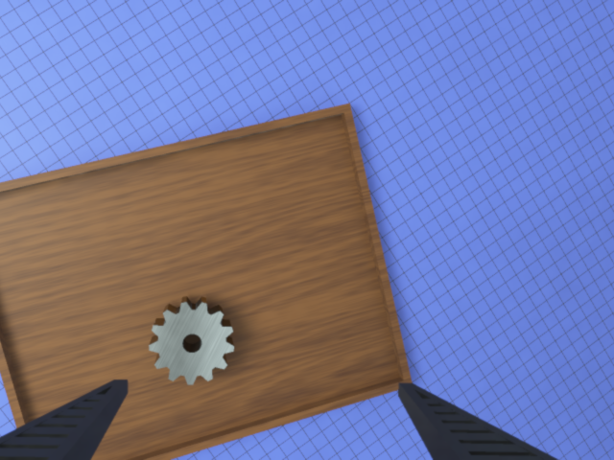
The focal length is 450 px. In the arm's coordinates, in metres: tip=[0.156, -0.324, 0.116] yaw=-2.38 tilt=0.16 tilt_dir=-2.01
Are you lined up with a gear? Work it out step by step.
Gear: pixel (186, 352)
Where the gripper would land: (226, 287)
Offset right in the image ≈ -0.029 m
Offset up in the image ≈ -0.040 m
Image right, in the arm's axes = (cos(yaw), sin(yaw)) = (cos(-2.38), sin(-2.38)) = (-0.724, -0.690)
Image up, in the arm's axes = (-sin(yaw), cos(yaw)) = (0.690, -0.724)
Move = offset right × image right + offset up × image up = -0.029 × (-0.724, -0.690) + (-0.040) × (0.690, -0.724) = (-0.007, 0.049) m
Goal = tip + move = (0.156, -0.324) + (-0.007, 0.049) = (0.149, -0.275) m
Length of the move = √((-0.007)² + 0.049²) = 0.049 m
Lined up (within 0.02 m)? 0.049 ≥ 0.02, so no
